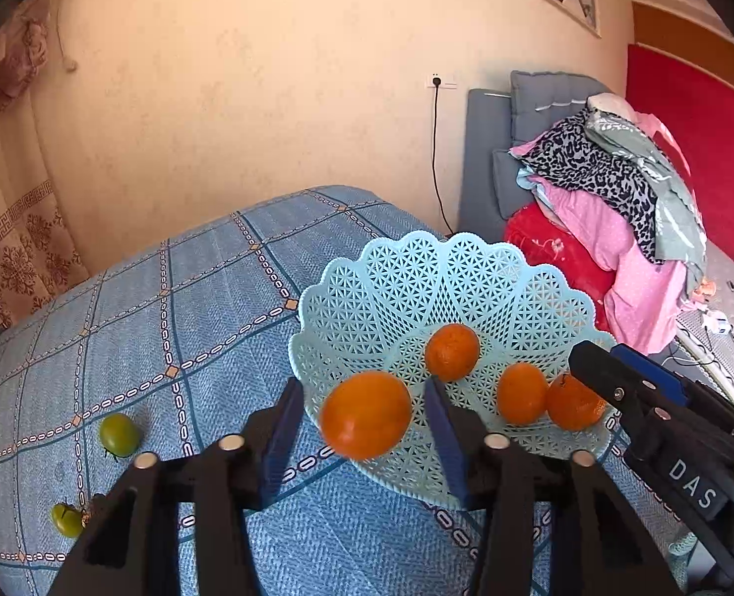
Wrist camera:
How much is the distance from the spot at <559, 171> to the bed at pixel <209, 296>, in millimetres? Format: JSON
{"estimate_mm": 1342}
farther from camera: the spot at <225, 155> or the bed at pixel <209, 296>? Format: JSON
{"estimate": "spot at <225, 155>"}
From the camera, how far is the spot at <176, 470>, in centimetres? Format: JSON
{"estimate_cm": 6.3}
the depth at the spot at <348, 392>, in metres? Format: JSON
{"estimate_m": 0.099}
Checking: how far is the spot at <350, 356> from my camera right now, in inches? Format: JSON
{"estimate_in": 8.1}
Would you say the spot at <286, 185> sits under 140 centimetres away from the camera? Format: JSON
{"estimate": true}
